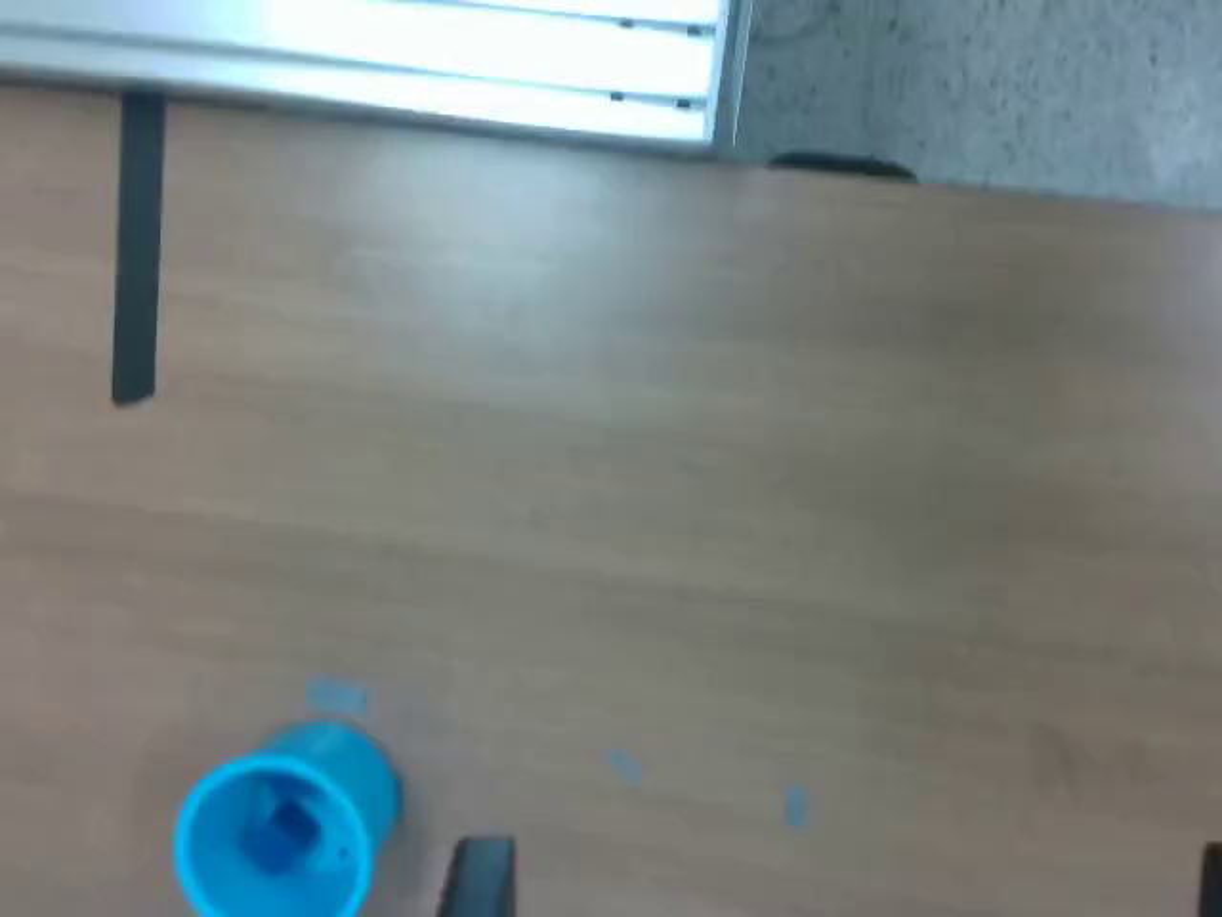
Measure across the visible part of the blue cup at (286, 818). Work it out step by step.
Actual span ~ 10.5 cm
Edge pixels: (180, 818), (396, 818)
Span in the image = 396 - 180 = 216 px
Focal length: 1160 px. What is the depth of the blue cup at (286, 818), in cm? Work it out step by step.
Distance from the camera = focal length * actual span / span in the image = 1160 * 10.5 / 216 = 56.4 cm
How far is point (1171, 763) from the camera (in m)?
0.592
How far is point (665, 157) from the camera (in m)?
0.573
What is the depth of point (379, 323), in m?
0.601
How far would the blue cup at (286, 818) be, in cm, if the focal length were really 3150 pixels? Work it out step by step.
Distance from the camera = focal length * actual span / span in the image = 3150 * 10.5 / 216 = 153.1 cm
